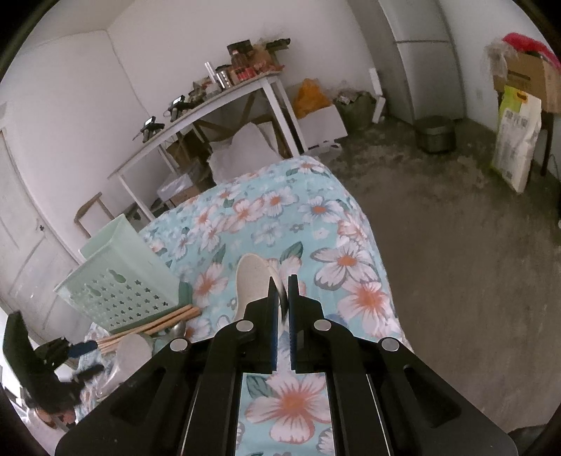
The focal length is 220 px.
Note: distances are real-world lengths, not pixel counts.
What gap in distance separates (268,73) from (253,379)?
3.320 ft

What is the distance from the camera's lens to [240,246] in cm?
27.8

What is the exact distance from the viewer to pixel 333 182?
350 millimetres

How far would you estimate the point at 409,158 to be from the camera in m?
1.181

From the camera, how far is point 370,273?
199 mm

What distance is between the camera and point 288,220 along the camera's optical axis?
28.5cm

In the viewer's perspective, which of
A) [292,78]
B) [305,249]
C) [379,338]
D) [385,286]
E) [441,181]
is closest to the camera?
[379,338]

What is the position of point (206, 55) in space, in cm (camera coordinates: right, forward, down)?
(-78.4, 148.5, -171.7)

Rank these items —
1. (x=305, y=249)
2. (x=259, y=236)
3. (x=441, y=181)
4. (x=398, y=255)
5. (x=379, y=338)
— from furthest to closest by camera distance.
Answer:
(x=441, y=181) → (x=398, y=255) → (x=259, y=236) → (x=305, y=249) → (x=379, y=338)

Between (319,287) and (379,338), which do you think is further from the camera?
(319,287)

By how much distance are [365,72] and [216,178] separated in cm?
169.2

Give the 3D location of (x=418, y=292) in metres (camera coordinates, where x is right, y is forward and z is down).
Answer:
(0.458, 0.634, 0.210)

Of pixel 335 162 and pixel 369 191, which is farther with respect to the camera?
pixel 335 162

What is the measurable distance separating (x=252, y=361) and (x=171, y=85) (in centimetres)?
256.9

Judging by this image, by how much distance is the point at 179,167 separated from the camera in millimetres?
1560

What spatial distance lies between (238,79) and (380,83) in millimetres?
1328

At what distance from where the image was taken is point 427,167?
3.464ft

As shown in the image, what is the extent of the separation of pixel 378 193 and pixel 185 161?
149.0 centimetres

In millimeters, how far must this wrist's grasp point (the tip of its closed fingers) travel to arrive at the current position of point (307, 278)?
82

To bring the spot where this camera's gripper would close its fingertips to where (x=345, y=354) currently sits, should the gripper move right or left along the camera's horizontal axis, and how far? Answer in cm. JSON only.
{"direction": "right", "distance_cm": 1.9}

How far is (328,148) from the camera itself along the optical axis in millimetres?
1279

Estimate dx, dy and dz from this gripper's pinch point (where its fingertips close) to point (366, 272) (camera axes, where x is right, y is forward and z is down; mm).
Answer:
(77, 70, 3)

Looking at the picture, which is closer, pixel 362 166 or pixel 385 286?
pixel 385 286

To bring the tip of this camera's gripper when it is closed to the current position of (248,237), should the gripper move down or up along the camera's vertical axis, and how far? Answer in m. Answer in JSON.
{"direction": "up", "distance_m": 0.030}

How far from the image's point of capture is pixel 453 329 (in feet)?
1.601

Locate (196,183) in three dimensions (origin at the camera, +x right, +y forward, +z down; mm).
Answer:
(-594, 1315, -319)

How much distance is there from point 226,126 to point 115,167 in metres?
1.161
